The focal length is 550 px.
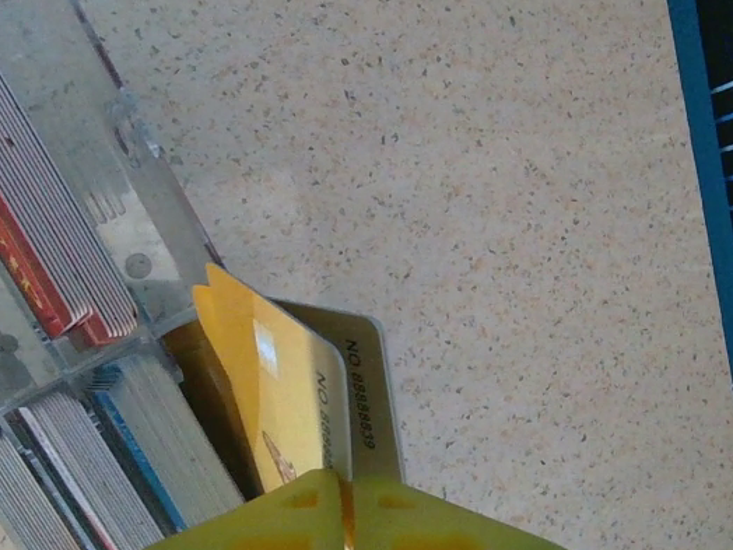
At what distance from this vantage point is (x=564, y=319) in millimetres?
292

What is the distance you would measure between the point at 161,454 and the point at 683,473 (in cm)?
30.9

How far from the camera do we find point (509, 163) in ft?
0.937

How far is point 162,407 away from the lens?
0.124m

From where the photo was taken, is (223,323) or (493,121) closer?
(223,323)

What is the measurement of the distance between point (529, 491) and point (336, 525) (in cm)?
23.8

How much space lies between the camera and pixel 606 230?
0.306 m

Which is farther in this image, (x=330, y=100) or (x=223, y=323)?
(x=330, y=100)

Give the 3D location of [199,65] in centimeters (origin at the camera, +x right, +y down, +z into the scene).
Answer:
(-7.1, -8.8, 23.0)

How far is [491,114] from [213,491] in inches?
9.00

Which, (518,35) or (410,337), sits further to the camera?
(518,35)

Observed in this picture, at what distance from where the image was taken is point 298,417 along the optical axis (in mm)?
99

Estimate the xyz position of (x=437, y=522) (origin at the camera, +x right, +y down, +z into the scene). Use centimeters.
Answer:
(0.9, 3.3, 7.1)

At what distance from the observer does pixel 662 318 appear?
318mm

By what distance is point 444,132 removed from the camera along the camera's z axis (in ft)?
0.893

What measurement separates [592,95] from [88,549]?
31.4 cm

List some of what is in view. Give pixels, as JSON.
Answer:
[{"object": "clear compartment tray", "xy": [151, 206]}]

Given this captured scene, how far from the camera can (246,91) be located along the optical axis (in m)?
0.237
